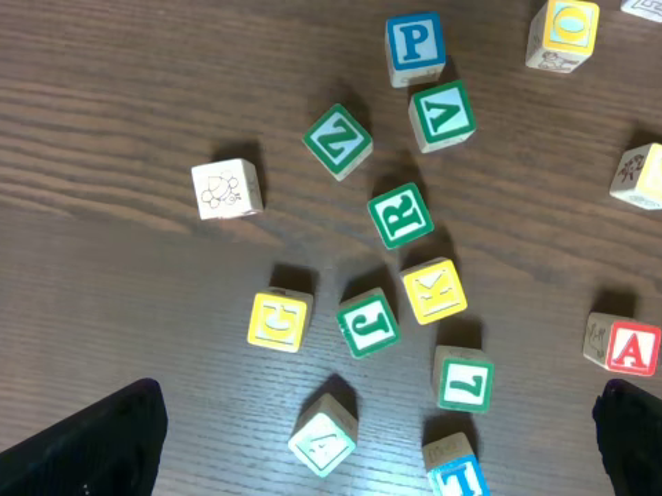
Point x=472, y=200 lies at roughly 11 inches from the camera.
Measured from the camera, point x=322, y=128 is 10 inches away.
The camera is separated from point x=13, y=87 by 12 inches.
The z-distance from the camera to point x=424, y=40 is 10 inches.
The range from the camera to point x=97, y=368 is 12 inches.
